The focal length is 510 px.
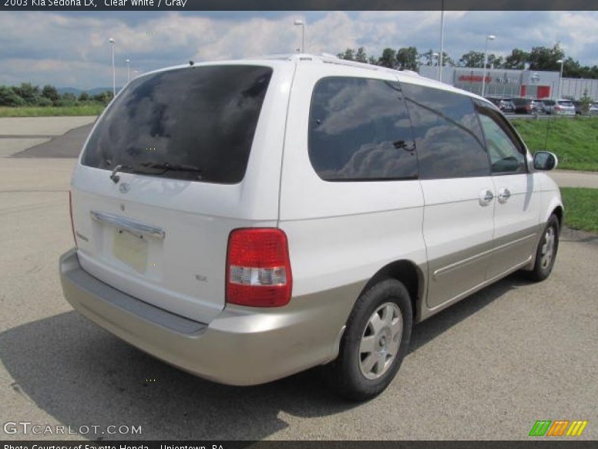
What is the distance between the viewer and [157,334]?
2.56 m

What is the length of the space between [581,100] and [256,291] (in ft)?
145

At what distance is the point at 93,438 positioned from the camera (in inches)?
103

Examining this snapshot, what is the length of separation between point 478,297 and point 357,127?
9.32 feet

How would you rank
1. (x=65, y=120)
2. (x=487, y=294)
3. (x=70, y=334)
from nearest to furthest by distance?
(x=70, y=334), (x=487, y=294), (x=65, y=120)

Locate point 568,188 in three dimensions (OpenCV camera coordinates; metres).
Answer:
(6.25, -0.83, 11.79)

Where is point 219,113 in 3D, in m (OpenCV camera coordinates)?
(-0.41, -0.57, 2.59)

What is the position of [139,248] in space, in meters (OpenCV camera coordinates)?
(-0.88, 0.13, 2.80)

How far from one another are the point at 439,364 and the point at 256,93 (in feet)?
7.35

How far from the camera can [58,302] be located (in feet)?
14.6

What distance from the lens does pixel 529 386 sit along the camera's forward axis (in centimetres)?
325

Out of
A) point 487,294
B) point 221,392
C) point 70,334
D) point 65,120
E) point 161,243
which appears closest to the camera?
point 161,243

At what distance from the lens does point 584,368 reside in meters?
3.51

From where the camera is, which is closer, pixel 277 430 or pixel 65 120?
pixel 277 430

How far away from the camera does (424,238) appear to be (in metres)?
3.22

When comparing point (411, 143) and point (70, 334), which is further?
point (70, 334)

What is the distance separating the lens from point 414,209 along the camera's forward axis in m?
3.09

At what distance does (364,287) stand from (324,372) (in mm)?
532

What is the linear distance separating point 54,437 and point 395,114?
264 cm

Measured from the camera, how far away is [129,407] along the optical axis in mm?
2888

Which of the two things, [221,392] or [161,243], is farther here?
[221,392]

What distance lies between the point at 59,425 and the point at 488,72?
238 feet

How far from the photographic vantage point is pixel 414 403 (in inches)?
119
